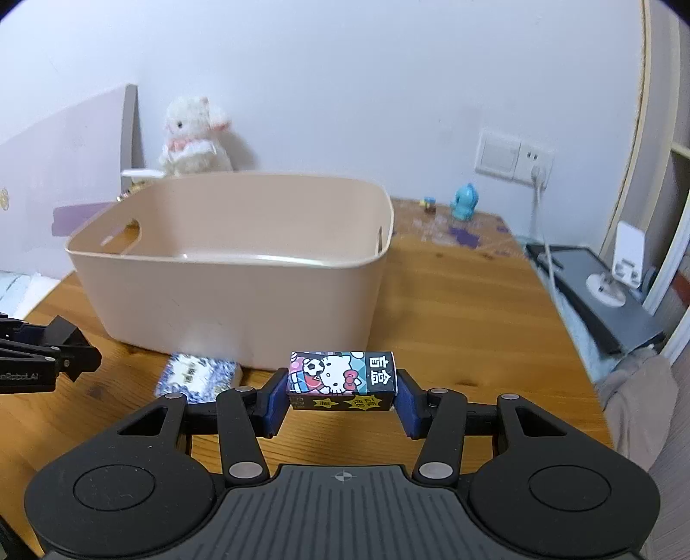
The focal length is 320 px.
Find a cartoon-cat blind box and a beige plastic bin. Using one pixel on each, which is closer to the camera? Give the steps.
Cartoon-cat blind box: pixel (324, 380), depth ~ 12.1 cm
Beige plastic bin: pixel (250, 269), depth ~ 18.4 cm
Comparison: 12.1 < 18.4
Answer: cartoon-cat blind box
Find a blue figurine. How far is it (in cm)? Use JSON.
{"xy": [465, 201], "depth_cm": 54.3}
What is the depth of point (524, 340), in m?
0.315
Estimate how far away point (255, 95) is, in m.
0.535
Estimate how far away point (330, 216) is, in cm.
36.3
